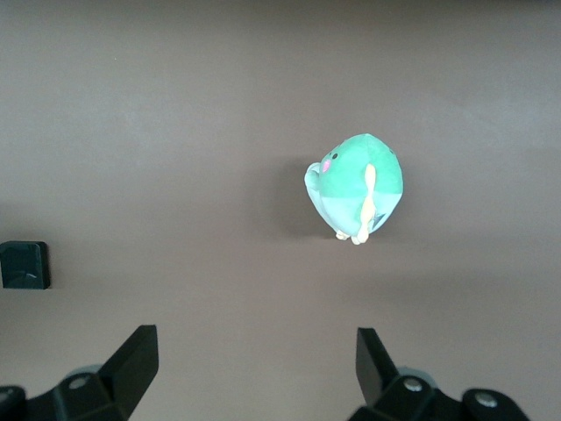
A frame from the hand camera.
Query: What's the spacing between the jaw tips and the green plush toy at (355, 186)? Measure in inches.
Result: Around 10.3in.
